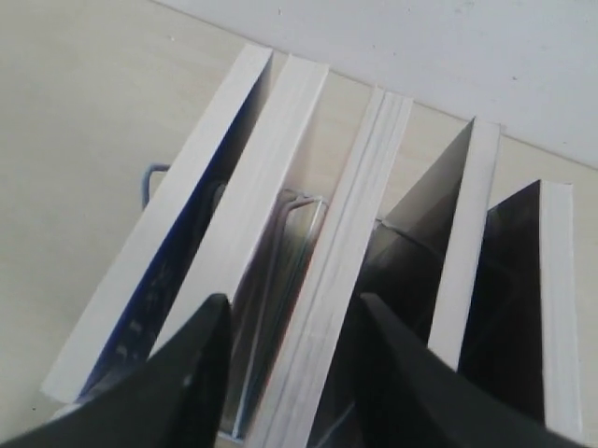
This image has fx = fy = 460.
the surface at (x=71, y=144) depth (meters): 0.40
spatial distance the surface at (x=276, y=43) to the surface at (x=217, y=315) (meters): 0.39
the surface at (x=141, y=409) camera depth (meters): 0.07
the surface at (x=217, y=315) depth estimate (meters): 0.10
